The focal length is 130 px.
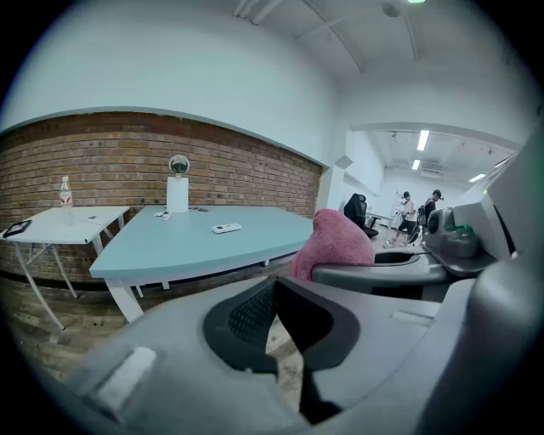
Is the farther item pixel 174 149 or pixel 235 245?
pixel 174 149

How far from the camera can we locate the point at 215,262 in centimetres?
34.4

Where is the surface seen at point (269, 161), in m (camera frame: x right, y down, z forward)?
(-0.049, -0.545, 1.295)

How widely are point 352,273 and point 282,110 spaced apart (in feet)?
4.839

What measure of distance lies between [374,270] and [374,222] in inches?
120.50

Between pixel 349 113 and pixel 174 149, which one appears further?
pixel 349 113

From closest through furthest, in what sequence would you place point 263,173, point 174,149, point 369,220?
point 174,149
point 263,173
point 369,220

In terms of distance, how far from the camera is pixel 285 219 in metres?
0.926

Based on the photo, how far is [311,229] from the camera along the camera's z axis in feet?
2.541

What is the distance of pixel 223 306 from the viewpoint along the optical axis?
0.194 feet

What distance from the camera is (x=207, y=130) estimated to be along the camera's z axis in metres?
0.860

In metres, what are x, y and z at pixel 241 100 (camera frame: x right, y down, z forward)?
(-0.267, -0.917, 0.832)

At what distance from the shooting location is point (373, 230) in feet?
7.341

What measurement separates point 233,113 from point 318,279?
1.163 metres

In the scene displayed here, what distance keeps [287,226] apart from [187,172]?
33.57 inches

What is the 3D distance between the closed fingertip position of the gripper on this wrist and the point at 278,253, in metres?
0.406

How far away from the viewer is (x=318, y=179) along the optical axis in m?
1.890

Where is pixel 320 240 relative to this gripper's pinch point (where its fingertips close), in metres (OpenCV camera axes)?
(0.034, -0.028, 0.004)

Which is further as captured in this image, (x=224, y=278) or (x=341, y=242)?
(x=224, y=278)

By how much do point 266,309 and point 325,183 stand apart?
200.4 centimetres

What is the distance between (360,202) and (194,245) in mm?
2967

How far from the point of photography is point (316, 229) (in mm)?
128

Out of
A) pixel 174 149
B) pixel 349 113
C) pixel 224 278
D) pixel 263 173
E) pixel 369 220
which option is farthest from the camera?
pixel 369 220

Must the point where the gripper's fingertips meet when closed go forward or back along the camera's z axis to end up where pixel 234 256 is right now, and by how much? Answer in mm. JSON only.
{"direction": "forward", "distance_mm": 269}

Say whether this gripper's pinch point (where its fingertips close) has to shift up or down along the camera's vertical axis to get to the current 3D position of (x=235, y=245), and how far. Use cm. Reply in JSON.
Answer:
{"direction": "down", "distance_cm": 6.5}

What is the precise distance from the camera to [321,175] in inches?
74.98

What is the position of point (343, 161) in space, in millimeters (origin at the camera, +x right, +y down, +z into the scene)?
(1061, -779, 1750)
